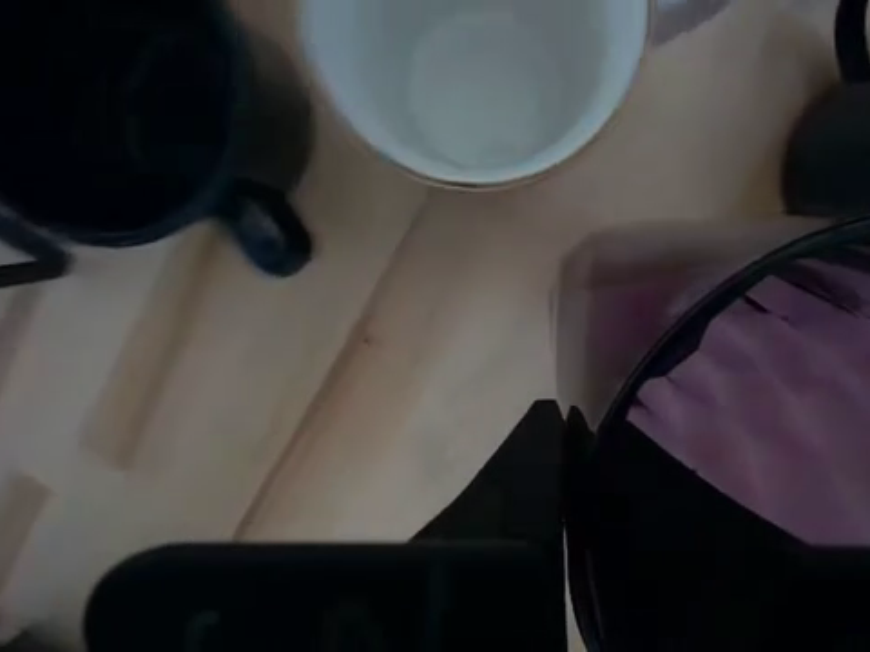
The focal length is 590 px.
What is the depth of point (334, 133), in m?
0.267
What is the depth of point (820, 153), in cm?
24.1
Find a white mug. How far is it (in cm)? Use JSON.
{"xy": [475, 73], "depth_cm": 26.5}
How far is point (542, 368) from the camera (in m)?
0.295
